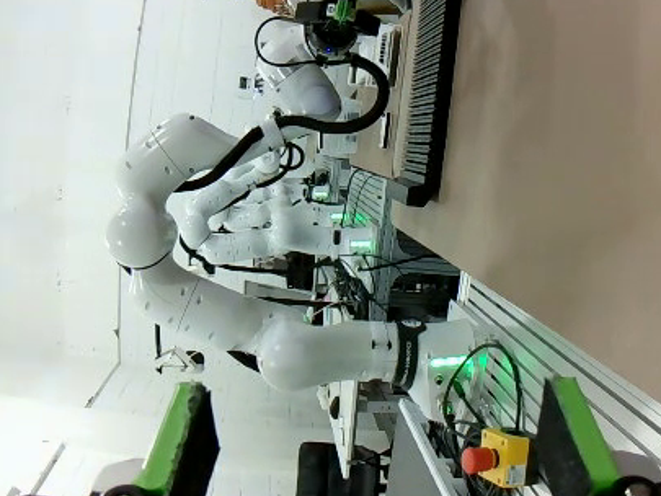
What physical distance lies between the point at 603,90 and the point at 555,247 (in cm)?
14.8

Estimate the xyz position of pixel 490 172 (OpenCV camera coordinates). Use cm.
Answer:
(19.1, -9.0, 67.9)

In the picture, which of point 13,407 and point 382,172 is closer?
point 382,172

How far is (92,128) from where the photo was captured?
513.7 cm

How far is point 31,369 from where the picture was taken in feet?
16.962

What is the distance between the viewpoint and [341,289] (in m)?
2.685

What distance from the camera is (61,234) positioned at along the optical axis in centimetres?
534.2

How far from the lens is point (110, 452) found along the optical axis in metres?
4.150

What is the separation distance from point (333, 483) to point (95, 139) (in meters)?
3.825

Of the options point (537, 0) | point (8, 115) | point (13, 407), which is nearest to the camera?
point (537, 0)

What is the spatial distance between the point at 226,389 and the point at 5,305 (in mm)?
2448

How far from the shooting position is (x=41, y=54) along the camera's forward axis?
4.853 m

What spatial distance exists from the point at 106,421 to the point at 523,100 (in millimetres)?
4806

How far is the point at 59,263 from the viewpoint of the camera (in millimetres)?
5412

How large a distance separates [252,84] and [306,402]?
10.078 feet

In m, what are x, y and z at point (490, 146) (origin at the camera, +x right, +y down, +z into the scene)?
(0.193, -0.123, 0.686)

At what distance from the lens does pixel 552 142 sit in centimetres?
52.2

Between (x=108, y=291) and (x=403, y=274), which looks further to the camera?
(x=108, y=291)

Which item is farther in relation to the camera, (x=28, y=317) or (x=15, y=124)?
(x=28, y=317)

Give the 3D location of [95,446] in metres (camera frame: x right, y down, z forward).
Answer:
(-1.849, 1.554, 4.177)

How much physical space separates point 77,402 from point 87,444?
0.748 metres

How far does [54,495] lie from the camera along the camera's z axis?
11.251ft

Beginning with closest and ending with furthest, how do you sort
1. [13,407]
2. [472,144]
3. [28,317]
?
[472,144] < [13,407] < [28,317]
